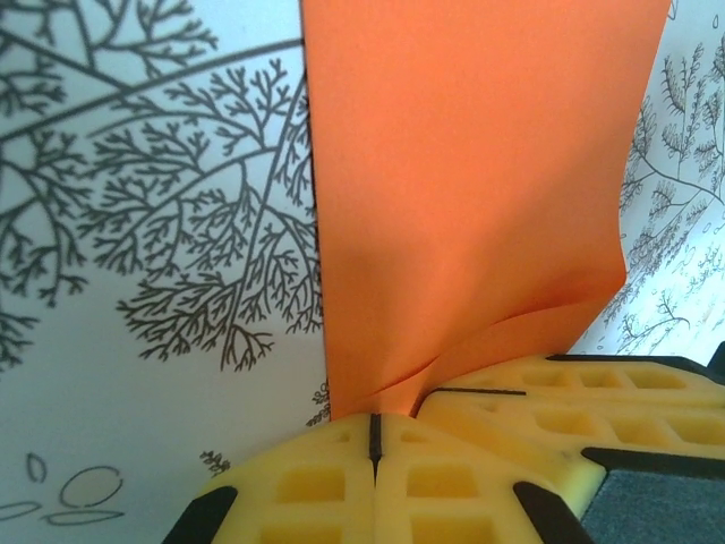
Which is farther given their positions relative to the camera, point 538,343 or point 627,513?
point 538,343

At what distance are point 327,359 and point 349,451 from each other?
0.016m

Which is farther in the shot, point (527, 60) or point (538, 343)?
point (538, 343)

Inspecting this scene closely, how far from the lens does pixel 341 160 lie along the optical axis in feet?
0.212

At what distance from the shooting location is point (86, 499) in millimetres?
61

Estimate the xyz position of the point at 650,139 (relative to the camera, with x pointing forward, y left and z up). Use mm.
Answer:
(122, -79, 37)

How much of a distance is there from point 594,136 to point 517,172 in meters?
0.028

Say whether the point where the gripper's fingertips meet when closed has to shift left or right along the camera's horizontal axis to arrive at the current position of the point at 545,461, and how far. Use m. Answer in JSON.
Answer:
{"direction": "right", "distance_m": 0.029}

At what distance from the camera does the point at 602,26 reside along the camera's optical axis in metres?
0.088

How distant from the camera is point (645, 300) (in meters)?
0.175

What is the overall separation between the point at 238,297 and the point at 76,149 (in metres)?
0.027

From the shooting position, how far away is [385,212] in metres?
0.072

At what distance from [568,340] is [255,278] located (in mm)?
103

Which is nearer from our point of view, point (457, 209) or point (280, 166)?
point (280, 166)

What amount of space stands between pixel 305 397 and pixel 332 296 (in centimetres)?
2.0

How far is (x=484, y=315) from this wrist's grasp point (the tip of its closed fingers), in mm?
37

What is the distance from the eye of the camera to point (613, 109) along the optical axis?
10.2 centimetres

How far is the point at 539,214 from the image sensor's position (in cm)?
10.0

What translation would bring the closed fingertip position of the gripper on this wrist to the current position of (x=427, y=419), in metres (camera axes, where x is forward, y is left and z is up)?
(0.004, -0.012, 0.002)

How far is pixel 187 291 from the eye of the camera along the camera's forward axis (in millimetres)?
58

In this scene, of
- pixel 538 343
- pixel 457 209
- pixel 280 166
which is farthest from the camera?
pixel 538 343

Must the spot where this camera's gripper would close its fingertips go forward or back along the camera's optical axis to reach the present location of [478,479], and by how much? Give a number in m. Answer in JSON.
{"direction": "back", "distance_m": 0.029}

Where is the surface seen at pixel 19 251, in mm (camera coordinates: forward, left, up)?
(45, 36, 2)

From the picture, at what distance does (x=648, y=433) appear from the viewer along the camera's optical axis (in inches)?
3.24

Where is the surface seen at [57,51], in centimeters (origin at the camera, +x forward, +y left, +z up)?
(4.1, 2.9, 2.1)

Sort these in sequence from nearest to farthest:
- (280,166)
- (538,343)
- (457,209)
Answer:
(280,166)
(457,209)
(538,343)

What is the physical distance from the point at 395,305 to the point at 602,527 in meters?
0.051
